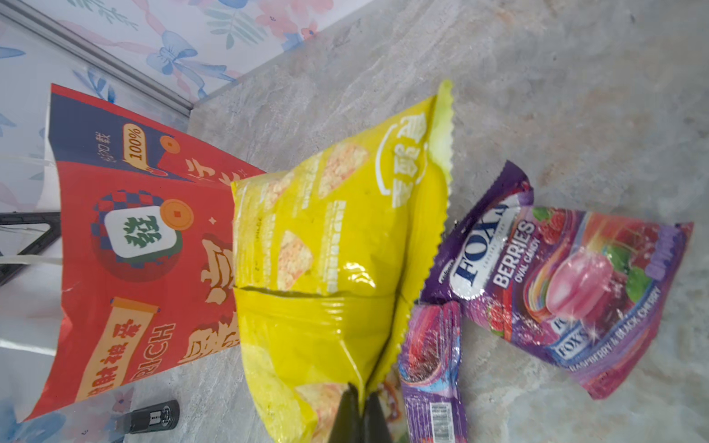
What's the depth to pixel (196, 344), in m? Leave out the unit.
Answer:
0.275
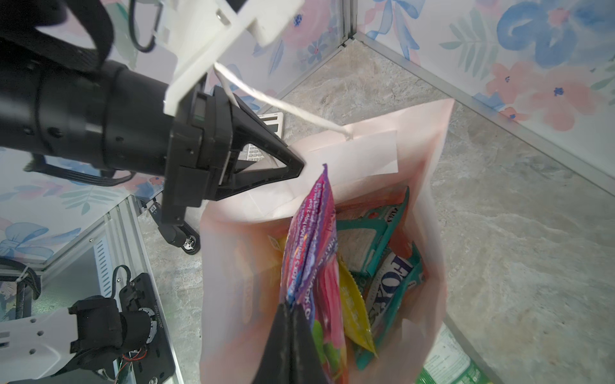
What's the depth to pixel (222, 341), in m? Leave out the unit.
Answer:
0.173
